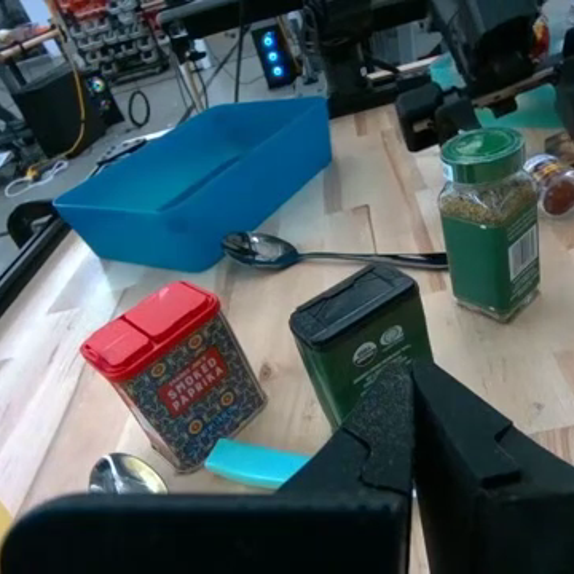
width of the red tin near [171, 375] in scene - 63 millimetres.
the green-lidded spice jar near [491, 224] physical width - 54 millimetres.
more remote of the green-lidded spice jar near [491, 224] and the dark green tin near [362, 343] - The green-lidded spice jar.
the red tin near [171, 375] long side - 89 millimetres.
